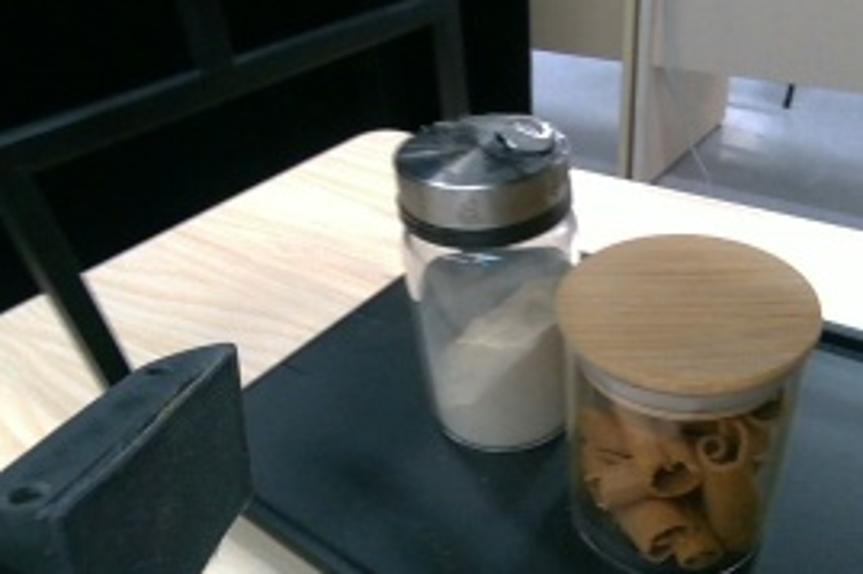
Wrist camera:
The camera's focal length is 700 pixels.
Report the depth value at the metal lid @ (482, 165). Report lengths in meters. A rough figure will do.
About 0.20 m.

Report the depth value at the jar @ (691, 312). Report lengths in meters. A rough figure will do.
About 0.17 m.

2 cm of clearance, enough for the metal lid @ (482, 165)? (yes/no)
No.

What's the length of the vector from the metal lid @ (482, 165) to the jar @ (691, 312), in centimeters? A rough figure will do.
About 7 cm.

